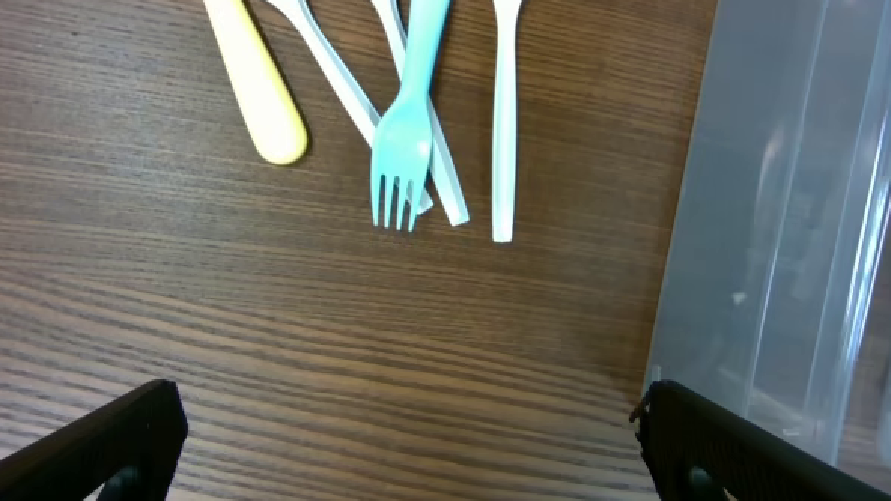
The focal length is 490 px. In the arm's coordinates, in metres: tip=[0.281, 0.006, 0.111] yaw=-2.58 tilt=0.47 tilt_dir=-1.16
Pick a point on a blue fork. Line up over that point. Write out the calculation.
Blue fork: pixel (405, 130)
Where the gripper would land: (393, 308)
Gap right in the picture ≈ 0.004 m
Gap up in the picture ≈ 0.078 m
Picture right, in the arm's axes = (cos(yaw), sin(yaw)) = (cos(-2.58), sin(-2.58)) = (-0.846, -0.533)
Picture up, in the arm's axes = (-sin(yaw), cos(yaw)) = (0.533, -0.846)
Move = gap right · picture right + gap up · picture up = 0.004 · (-0.846, -0.533) + 0.078 · (0.533, -0.846) = (0.038, -0.068) m
Goal = tip + move = (0.281, 0.006) + (0.038, -0.068) = (0.319, -0.062) m
Length of the move = √(0.038² + (-0.068)²) = 0.078 m
Lined up before the move (within 0.02 m)? 0.078 ≥ 0.02, so no
